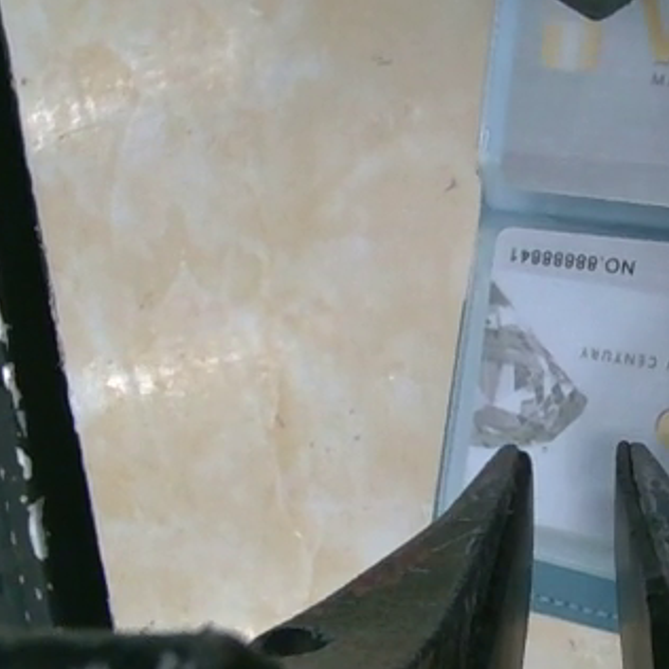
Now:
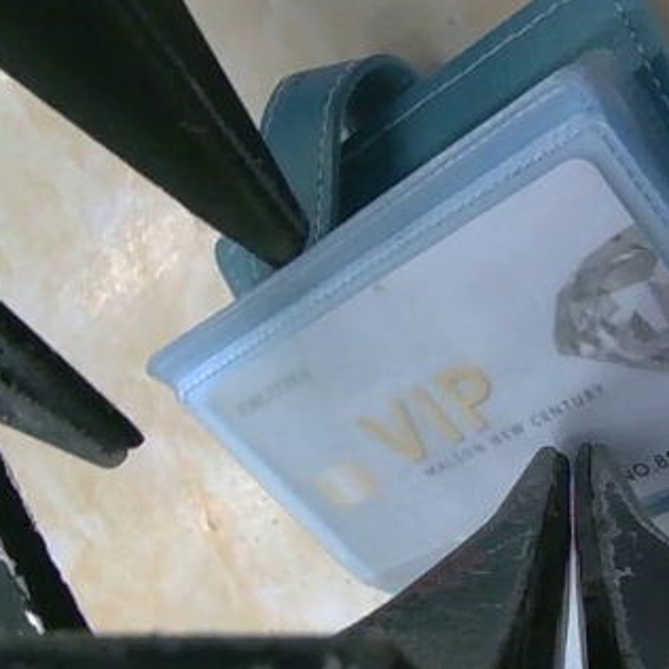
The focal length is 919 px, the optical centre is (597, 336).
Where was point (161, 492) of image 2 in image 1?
[233, 372]
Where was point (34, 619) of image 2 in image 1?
[25, 459]
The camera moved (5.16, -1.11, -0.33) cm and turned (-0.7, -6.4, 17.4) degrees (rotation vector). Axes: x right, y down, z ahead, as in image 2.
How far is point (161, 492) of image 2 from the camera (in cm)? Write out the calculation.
In image 1: (233, 372)
Lens distortion: small
With the camera's turn undone = (233, 372) rotated by (0.7, 6.4, -17.4) degrees = (370, 448)
Disparity in x = 370 - 161 = 209 px
Pixels from centre = 370 - 597 = -227 px
Depth = (focal length · move right - pixels from centre · move ahead) / disparity = (919 · 5.16 - (-227) · (-0.33)) / 209 = (4742.04 - 74.91) / 209 = 4667.13 / 209 = 22.3 cm
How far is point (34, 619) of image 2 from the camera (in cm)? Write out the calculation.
In image 1: (25, 459)
Lens distortion: too large to triangulate
Estimated depth ≈ 25.3 cm
